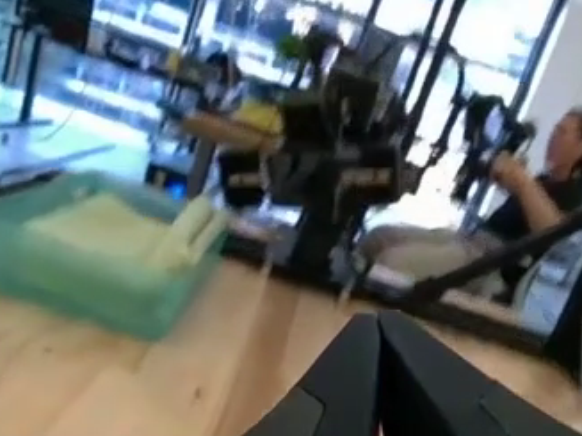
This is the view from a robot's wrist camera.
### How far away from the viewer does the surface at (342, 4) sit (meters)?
3.74 m

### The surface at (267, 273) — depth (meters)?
0.75 m

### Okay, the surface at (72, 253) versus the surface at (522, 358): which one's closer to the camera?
The surface at (72, 253)

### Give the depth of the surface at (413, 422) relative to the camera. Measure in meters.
0.08 m

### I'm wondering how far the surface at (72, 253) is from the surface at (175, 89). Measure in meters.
3.41 m

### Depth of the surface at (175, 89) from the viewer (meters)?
3.73 m

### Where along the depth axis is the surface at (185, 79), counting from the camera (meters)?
3.73 m

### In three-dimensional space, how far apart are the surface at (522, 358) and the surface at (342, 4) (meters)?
3.38 m

